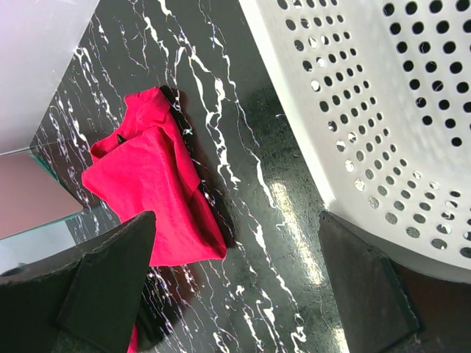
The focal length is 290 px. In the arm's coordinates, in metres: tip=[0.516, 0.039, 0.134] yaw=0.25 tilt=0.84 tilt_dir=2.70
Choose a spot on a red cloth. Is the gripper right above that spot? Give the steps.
Red cloth: pixel (146, 173)
Spot straight below the gripper: (332, 162)
Gap right in the picture ≈ -0.233 m
Gap up in the picture ≈ -0.055 m
Picture right, in the arm's axes = (cos(yaw), sin(yaw)) = (cos(0.25), sin(0.25)) = (0.969, 0.247)
Picture up, in the arm's axes = (-sin(yaw), cos(yaw)) = (-0.247, 0.969)
Move = gap right × picture right + gap up × picture up = -0.233 × (0.969, 0.247) + (-0.055) × (-0.247, 0.969) = (-0.212, -0.111) m
New position = tip + move = (0.516, 0.039) + (-0.212, -0.111) = (0.304, -0.072) m
Distance to move = √((-0.212)² + (-0.111)²) = 0.239 m
Lined up (within 0.02 m)? 0.239 ≥ 0.02, so no
